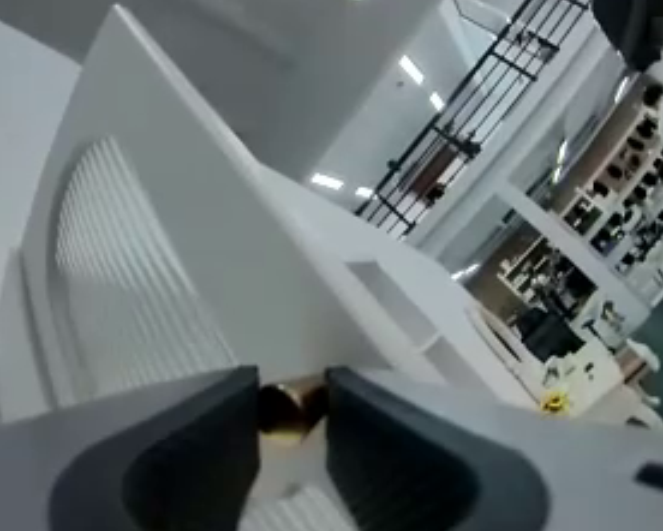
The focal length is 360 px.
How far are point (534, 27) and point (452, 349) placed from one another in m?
5.326

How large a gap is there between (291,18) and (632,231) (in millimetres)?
5287

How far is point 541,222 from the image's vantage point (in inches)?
161.00

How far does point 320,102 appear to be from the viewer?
5603 mm

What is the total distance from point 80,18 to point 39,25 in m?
0.488

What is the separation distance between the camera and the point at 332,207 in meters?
2.276

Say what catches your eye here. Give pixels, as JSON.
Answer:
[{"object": "small brass knob", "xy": [296, 412]}, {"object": "ribbed panel", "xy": [133, 275]}]

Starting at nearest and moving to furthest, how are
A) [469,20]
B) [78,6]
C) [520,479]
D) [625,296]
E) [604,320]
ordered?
[520,479] → [78,6] → [625,296] → [604,320] → [469,20]

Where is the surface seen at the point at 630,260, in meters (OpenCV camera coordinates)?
(3.635, 0.089, 3.861)

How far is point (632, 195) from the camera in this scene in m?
3.884

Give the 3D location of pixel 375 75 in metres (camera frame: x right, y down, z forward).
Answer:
(0.786, -3.087, 5.422)

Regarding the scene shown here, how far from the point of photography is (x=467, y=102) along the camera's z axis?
4968mm

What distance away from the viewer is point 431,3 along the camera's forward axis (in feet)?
16.019

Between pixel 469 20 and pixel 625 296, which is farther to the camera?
pixel 469 20

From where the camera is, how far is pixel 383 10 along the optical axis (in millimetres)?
4702

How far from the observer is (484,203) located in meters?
4.535

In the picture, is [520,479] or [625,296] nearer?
[520,479]

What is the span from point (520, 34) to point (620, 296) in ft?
12.086
